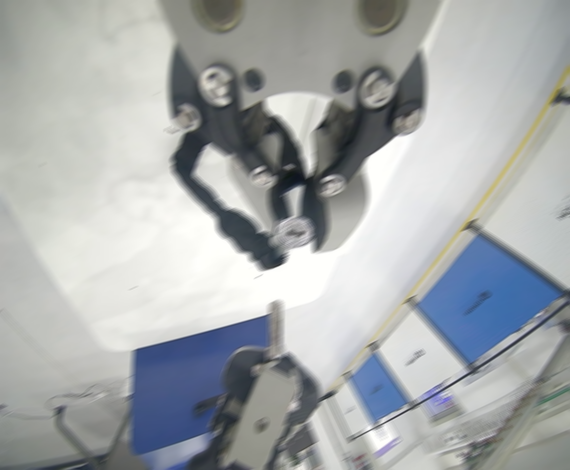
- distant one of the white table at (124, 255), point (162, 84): The white table at (124, 255).
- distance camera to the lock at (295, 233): 4.2 inches.
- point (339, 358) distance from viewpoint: 146.4 inches.
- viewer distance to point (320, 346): 114.4 inches.
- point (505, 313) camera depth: 85.6 inches.
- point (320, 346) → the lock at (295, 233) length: 127.4 inches.
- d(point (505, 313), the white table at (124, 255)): 128.6 inches.
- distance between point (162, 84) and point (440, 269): 136.0 inches.
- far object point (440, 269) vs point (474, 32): Point (440, 269).
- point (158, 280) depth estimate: 15.9 inches.
